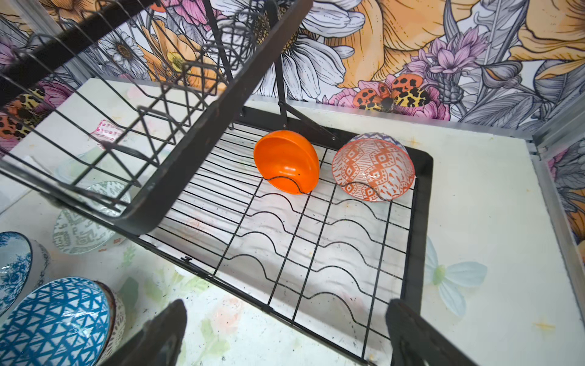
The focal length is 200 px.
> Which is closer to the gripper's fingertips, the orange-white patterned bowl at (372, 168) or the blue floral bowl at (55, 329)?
The orange-white patterned bowl.
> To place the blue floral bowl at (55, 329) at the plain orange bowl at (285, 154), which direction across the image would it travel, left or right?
Right.
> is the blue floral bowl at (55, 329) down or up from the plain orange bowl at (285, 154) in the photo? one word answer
Down.
